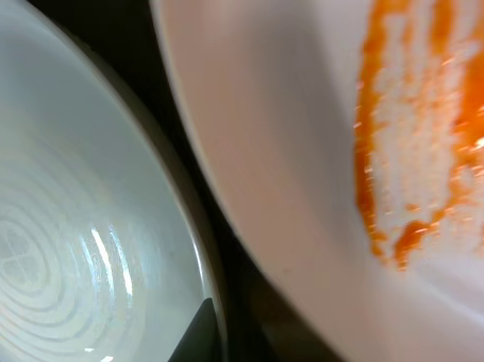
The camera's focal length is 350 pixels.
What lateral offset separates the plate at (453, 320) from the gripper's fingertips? 54 mm right
